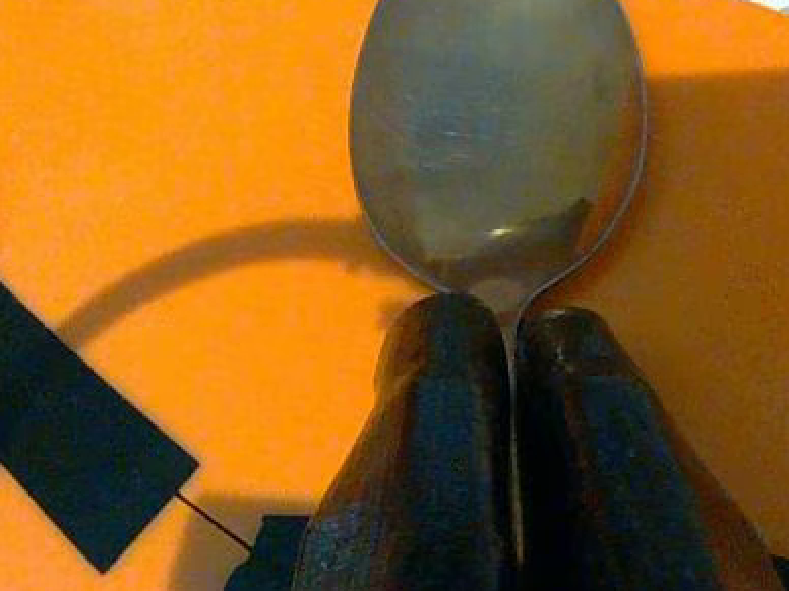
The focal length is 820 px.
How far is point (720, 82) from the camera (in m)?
0.110
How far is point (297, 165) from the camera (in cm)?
11.7
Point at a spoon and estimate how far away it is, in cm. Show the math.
Position in the image: (497, 110)
Endpoints: (372, 19), (624, 208)
Size in the image = √((624 − 372)² + (208 − 19)²) = 315 px
Physical size ≈ 4.6 cm
Distance = focal length × physical size / size in the image = 820 × 4.6 / 315 = 12.0 cm
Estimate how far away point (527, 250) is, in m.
0.111
